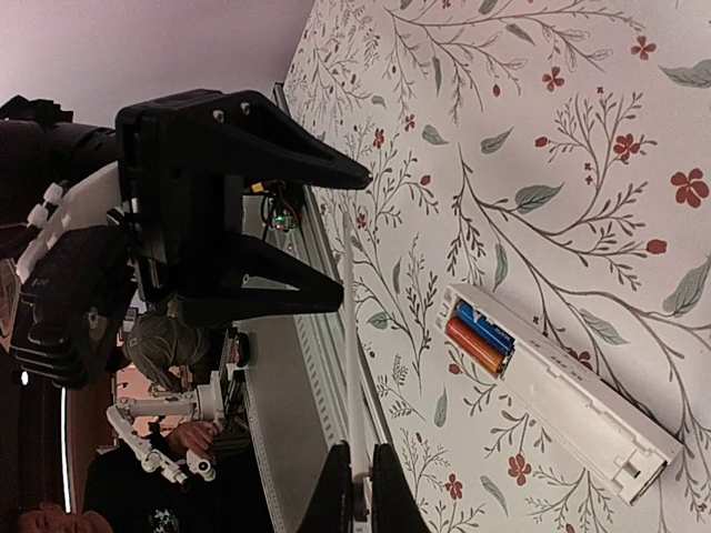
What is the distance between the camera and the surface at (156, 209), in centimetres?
14.1 centimetres
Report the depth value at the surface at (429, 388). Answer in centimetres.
25.7 centimetres
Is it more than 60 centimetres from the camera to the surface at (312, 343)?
no
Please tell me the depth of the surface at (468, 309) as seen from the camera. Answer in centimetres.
19.8 centimetres
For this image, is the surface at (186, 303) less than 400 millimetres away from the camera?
yes
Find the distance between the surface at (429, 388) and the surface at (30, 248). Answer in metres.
0.247 metres
